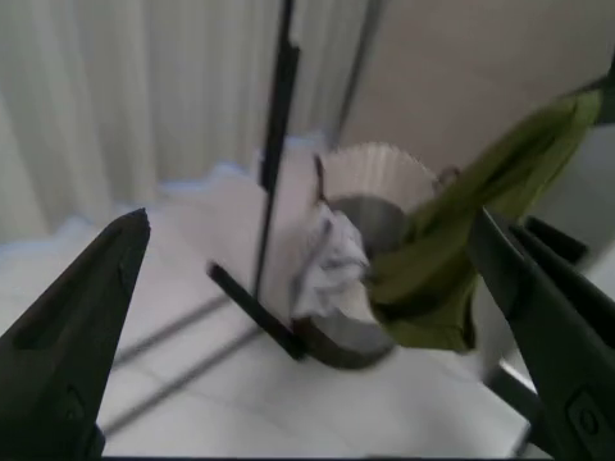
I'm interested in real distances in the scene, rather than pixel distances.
> Checking: how far is pixel (x=391, y=105) from pixel (x=0, y=169)?
4.4 feet.
> How far off is pixel (x=482, y=345) from whoever took this picture?
4.1 feet.
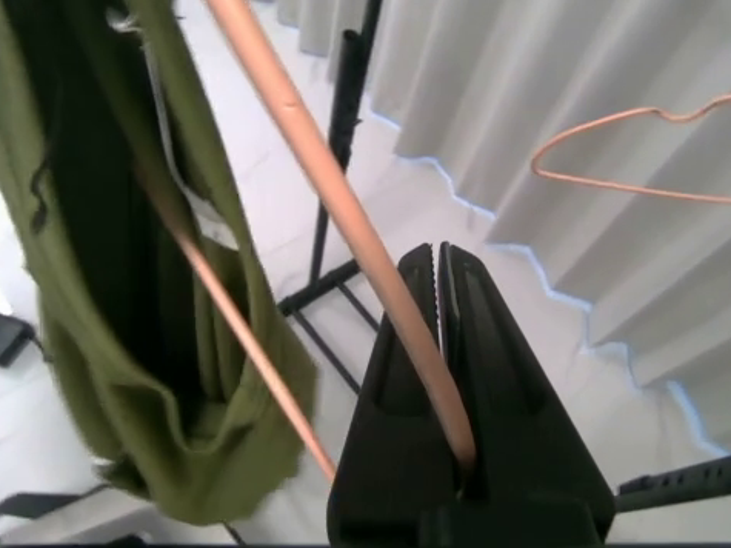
> Checking: how far is pixel (x=270, y=253) from pixel (x=660, y=210)?
3.2 feet.
> How far off is pixel (x=700, y=445) from whoever took this picture?
4.1 feet.
